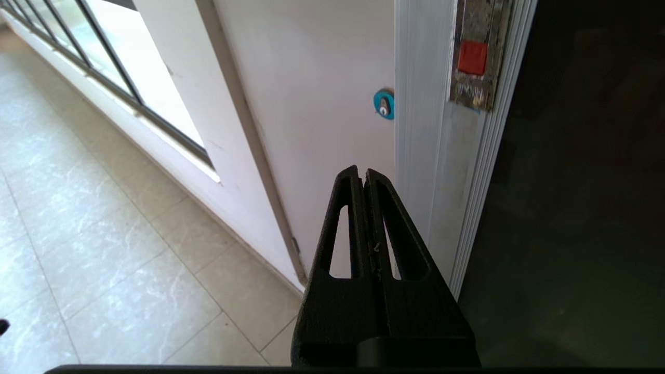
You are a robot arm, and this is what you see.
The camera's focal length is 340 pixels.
Is distance camera to the spot at pixel <173, 198> smaller than 1m? No
Is distance camera to the spot at pixel <225, 162> smaller than 2.3m? Yes
Is distance camera to the spot at pixel <363, 23> smaller than 0.3m? No
Is distance camera to the spot at pixel <210, 26> smaller than 2m? Yes
